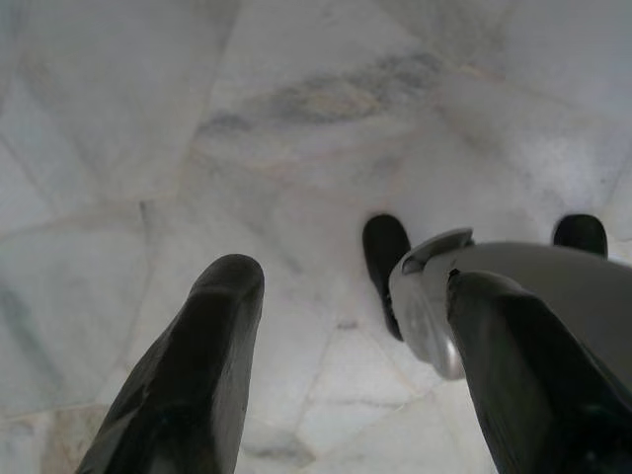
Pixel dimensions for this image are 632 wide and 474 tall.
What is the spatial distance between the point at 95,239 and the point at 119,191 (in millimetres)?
92

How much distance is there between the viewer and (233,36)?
2.035 ft

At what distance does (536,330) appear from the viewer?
0.070 metres

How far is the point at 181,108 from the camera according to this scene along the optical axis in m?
0.634

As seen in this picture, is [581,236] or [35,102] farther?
[35,102]

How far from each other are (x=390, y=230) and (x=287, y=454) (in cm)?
40.8

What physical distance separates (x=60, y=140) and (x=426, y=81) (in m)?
0.593

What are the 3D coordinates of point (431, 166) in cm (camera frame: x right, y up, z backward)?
(16.8, 10.6, -61.3)

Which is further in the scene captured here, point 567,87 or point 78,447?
point 78,447

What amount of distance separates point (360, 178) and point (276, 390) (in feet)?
1.208

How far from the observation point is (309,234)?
0.633 meters

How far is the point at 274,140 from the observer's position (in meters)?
0.627

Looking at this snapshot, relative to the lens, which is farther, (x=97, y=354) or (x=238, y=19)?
(x=97, y=354)

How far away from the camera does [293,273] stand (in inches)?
25.18

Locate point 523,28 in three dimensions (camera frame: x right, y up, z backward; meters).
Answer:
(0.300, 0.307, -0.591)

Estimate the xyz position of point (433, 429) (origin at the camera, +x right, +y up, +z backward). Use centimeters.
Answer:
(18.0, -31.0, -64.2)

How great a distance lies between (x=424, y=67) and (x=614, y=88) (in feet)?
0.918

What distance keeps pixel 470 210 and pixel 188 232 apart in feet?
1.460

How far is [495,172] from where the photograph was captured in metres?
0.608

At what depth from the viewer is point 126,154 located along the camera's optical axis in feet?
2.124

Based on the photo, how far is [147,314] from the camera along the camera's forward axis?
2.182 feet
